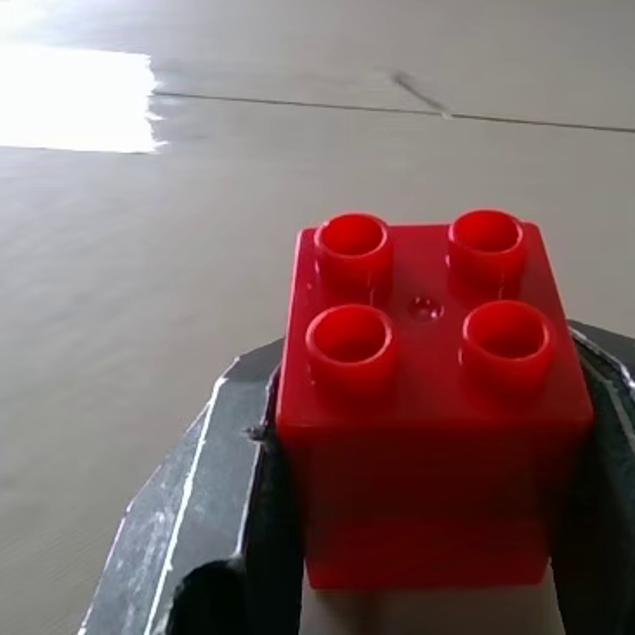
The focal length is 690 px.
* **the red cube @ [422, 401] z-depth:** 0.067 m
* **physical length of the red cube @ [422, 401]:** 0.045 m
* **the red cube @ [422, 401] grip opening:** 0.031 m
